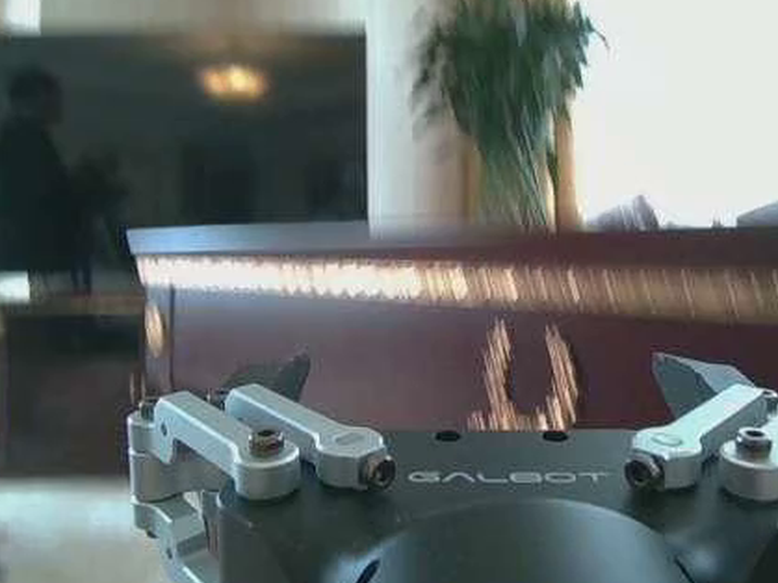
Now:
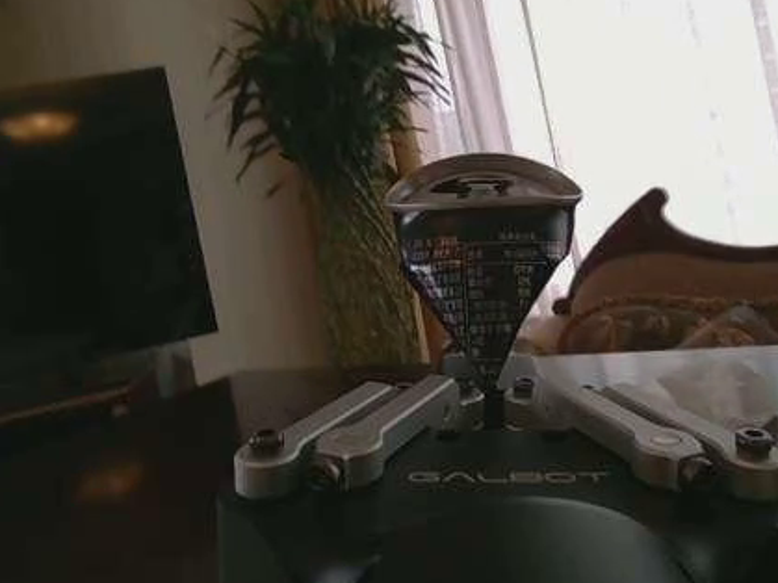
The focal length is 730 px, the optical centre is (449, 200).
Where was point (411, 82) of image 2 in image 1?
[582, 71]
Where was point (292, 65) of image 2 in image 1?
[483, 40]
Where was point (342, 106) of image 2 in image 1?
[521, 84]
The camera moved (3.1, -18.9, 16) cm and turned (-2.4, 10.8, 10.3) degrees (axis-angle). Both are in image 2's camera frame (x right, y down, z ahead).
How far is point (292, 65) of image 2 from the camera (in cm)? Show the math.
Same point in image 1: (483, 40)
Lens distortion: small
Corrected for the turn = (483, 40) rotated by (2.4, -10.8, -10.3) degrees = (312, 14)
Disparity in y = 14 - 65 = -51 px
Pixels from centre = 14 - 200 = -186 px
Depth = (focal length × move down - pixels from centre × move ahead) / disparity = (730 × (-18.9) - (-186) × 16) / (-51) = (-13797 - (-2976)) / (-51) = -10821 / (-51) = 212.2 cm
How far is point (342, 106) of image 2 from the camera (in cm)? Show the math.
Same point in image 1: (521, 84)
Lens distortion: small
Corrected for the turn = (521, 84) rotated by (2.4, -10.8, -10.3) degrees = (359, 54)
Disparity in y = 54 - 106 = -52 px
Pixels from centre = 54 - 200 = -146 px
Depth = (focal length × move down - pixels from centre × move ahead) / disparity = (730 × (-18.9) - (-146) × 16) / (-52) = (-13797 - (-2336)) / (-52) = -11461 / (-52) = 220.4 cm
